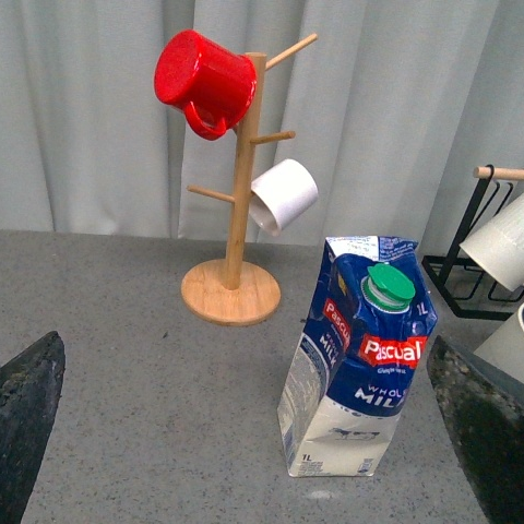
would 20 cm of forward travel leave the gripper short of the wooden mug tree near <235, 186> yes
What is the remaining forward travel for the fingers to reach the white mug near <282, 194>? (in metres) about 0.389 m
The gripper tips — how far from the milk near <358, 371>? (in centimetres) about 20.9 cm
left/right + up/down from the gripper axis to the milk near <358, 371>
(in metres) right: 0.092 m and down: 0.133 m
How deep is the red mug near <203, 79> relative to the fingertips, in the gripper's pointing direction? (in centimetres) about 32.3 cm
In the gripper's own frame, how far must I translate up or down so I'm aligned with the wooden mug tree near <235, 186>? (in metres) down: 0.097 m
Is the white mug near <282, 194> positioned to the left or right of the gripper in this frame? right
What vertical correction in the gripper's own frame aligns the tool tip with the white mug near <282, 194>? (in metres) down: 0.107 m
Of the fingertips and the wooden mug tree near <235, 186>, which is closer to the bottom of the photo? the fingertips
